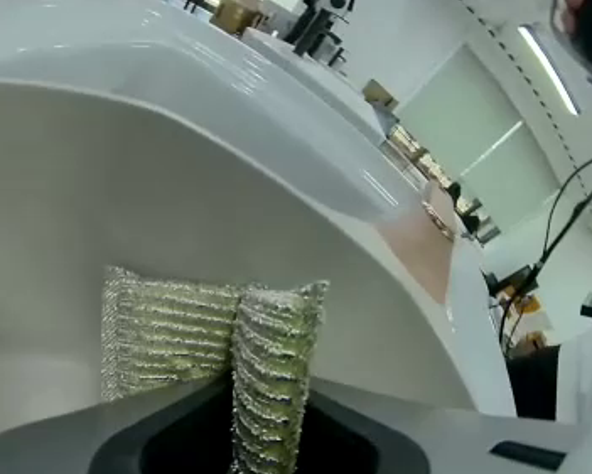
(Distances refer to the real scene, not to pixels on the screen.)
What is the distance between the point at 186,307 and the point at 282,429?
6.3 centimetres

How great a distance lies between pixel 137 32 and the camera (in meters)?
0.140

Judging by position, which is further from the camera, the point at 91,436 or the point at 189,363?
the point at 189,363

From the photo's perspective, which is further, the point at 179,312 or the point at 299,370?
the point at 179,312

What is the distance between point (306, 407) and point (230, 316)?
0.047m

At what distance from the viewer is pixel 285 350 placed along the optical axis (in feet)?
0.261

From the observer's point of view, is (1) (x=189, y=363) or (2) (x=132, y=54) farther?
(2) (x=132, y=54)

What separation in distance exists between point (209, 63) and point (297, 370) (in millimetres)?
214

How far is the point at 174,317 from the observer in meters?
0.100

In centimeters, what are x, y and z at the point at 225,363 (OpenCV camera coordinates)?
(-3.0, 5.5, 9.9)

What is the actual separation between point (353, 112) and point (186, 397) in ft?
1.998

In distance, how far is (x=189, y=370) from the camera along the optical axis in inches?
3.83

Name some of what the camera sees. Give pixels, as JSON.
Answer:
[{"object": "metallic mesh scrubber", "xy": [171, 334]}]

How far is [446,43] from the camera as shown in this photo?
313.9 cm

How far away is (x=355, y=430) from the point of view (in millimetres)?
62

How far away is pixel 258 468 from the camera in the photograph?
0.073 meters

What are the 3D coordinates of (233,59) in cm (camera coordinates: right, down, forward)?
(-4.8, -15.0, 18.6)

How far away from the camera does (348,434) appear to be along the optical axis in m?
0.063
